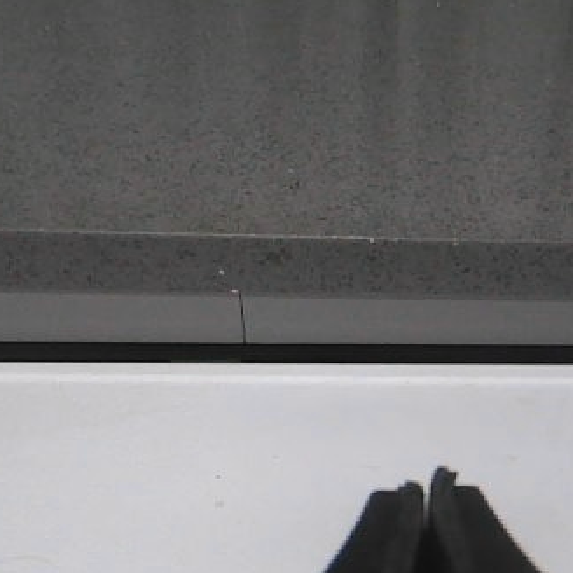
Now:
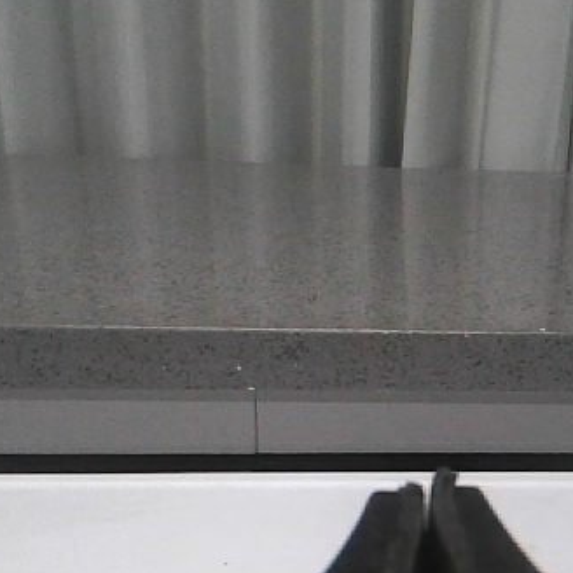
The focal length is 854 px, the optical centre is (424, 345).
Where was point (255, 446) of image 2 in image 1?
[242, 337]
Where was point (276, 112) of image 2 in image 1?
out of view
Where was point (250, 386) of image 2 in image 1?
[234, 289]
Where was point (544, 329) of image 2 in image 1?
[536, 236]
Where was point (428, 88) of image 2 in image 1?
out of view
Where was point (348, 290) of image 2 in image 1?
[333, 171]
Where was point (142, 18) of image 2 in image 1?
out of view
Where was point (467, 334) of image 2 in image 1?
[455, 242]
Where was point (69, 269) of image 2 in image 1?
[35, 137]
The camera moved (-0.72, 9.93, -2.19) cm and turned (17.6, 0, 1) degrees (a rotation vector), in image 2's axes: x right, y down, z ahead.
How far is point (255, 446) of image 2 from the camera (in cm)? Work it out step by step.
Same point in image 1: (242, 337)
Lens distortion: small
Corrected for the turn = (242, 337) rotated by (-17.6, 0, -1) degrees = (236, 611)
Disparity in y = 611 - 446 = 165 px
Pixels from centre = 611 - 345 = 266 px
Depth = (focal length * move down - pixels from centre * move ahead) / disparity = (854 * 9.93 - 266 * (-2.19)) / 165 = (8480.22 - (-582.54)) / 165 = 9062.76 / 165 = 54.9 cm
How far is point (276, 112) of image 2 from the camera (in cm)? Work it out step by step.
Same point in image 1: out of view, so can't triangulate
Depth ≈ 111.4 cm
